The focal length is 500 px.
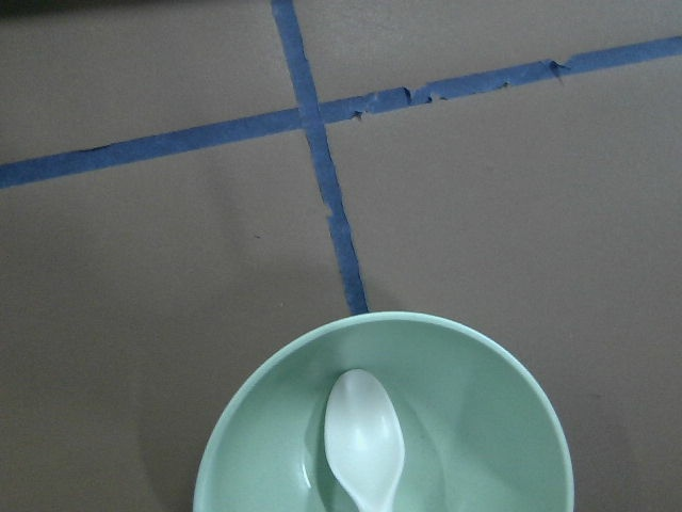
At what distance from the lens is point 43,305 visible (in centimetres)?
20.4

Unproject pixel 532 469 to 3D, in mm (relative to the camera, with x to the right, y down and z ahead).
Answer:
(73, 81, 191)

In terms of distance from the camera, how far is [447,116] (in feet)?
0.774

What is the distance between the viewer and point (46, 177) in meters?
0.206

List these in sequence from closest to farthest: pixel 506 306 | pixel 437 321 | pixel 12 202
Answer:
pixel 437 321
pixel 12 202
pixel 506 306

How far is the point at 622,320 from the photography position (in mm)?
247

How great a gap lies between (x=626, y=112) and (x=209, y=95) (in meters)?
0.206

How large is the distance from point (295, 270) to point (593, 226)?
0.149 metres

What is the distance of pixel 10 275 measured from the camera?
0.663 ft

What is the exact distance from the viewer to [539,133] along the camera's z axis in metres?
0.243

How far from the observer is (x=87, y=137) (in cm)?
20.9

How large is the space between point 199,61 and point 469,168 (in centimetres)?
13.2

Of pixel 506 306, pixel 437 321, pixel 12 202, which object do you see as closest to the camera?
pixel 437 321

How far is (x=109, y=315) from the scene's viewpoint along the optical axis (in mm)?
208

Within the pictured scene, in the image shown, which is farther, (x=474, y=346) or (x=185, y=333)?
(x=185, y=333)

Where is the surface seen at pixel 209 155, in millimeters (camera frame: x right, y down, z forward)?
(-58, -45, 217)

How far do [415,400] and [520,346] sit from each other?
0.199 ft

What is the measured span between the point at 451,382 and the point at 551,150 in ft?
0.412

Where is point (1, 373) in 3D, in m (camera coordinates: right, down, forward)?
(-0.138, 0.047, 0.200)

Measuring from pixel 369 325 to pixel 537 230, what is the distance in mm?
112

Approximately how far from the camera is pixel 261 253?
8.63 inches

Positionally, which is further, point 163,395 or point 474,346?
point 163,395

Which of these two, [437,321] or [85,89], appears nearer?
[437,321]
